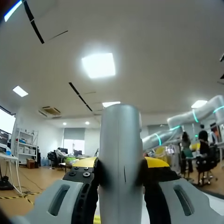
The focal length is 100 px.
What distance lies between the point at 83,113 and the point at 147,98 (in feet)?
8.54

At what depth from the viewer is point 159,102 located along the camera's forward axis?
10.288 ft

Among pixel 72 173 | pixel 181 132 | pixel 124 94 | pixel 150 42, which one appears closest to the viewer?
pixel 72 173

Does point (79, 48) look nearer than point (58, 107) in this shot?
Yes

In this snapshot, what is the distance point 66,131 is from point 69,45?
17.165 feet

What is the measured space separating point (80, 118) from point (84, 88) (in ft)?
7.10

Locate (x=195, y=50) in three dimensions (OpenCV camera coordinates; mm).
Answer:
(1632, -1305, 1143)

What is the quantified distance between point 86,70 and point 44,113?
3443 mm

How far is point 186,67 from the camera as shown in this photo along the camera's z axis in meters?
1.66

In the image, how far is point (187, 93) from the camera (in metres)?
2.54

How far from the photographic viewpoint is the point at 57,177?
98.53 inches

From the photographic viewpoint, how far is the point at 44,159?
3722 mm

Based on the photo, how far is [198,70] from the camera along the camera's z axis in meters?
1.60

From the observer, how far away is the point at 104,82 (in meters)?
2.39

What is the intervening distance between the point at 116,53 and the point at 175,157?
2.50 metres

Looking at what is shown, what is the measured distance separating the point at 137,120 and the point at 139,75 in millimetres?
2284

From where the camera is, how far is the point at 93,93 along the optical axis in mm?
2778

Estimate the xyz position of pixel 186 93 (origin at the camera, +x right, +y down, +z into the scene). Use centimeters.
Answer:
(242.3, -64.4, 254.2)

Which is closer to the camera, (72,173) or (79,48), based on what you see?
(72,173)

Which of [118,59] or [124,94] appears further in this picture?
[124,94]

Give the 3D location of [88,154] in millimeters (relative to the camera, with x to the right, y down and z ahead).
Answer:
(-1253, 2187, 4757)

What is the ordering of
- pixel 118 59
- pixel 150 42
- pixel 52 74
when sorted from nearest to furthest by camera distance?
pixel 150 42 < pixel 118 59 < pixel 52 74

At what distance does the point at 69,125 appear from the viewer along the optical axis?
5125 mm
